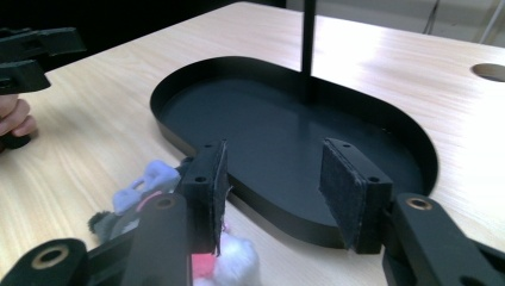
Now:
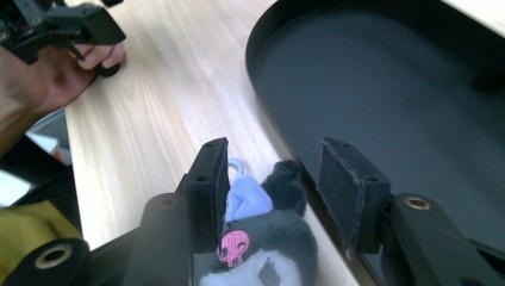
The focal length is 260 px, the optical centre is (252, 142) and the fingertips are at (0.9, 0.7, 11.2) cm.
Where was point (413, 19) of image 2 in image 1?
[262, 78]
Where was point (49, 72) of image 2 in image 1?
out of view
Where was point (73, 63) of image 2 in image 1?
out of view
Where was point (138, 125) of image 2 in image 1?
[52, 176]
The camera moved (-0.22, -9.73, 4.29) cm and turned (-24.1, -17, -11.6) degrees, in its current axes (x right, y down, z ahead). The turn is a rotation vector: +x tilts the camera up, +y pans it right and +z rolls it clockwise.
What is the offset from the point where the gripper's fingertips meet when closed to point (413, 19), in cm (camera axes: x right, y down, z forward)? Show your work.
Match in image 1: (262, 78)
Lens distortion: small
With the camera's turn undone = (262, 78) rotated by (24.1, 17, 11.6) degrees = (387, -58)
Disparity in y = -58 - 19 = -77 px
Pixels from centre = -58 - 142 = -200 px
Depth = (focal length * move down - pixels from centre * move ahead) / disparity = (260 * (-9.73) - (-200) * 4.29) / (-77) = (-2529.8 - (-858)) / (-77) = -1671.8 / (-77) = 21.7 cm
Right of the camera ≈ 13.7 cm
Down from the camera ≈ -10.4 cm
Offset = (right, down, depth) - fingertips = (13.7, -10.4, 21.7) - (0.9, 0.7, 11.2) = (12.8, -11.1, 10.5) cm
Between the fingers? no
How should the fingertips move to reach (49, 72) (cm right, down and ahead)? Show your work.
Match in image 1: out of view, so can't triangulate
Depth by eye ≈ 24.0 cm
Right of the camera ≈ -18.9 cm
Down from the camera ≈ -6.6 cm
Offset = (right, down, depth) - fingertips = (-18.9, -6.6, 24.0) - (0.9, 0.7, 11.2) = (-19.8, -7.3, 12.8) cm
Between the fingers? no
